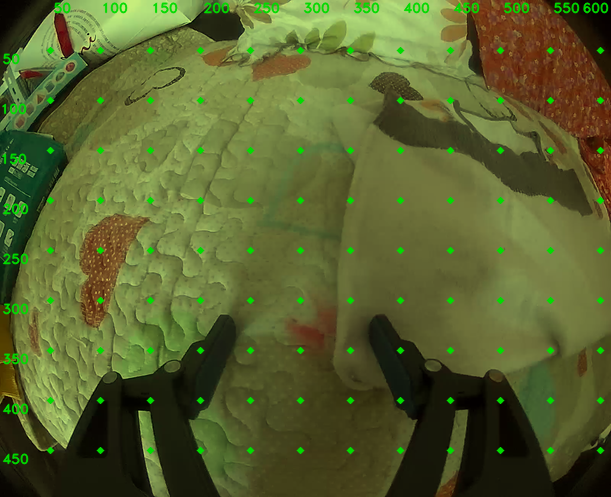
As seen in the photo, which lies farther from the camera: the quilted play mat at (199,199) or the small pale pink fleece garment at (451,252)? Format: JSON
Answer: {"result": "quilted play mat"}
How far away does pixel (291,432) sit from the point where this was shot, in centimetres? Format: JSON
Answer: {"result_cm": 9.3}
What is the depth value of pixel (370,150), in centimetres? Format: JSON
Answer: {"result_cm": 14.1}
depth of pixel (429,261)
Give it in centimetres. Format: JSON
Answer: {"result_cm": 11.6}
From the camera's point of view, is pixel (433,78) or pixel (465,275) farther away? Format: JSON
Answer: {"result": "pixel (433,78)"}
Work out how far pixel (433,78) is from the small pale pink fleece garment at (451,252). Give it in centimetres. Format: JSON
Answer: {"result_cm": 30.4}
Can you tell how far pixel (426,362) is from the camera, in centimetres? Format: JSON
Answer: {"result_cm": 7.2}
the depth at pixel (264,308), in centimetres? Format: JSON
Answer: {"result_cm": 12.2}
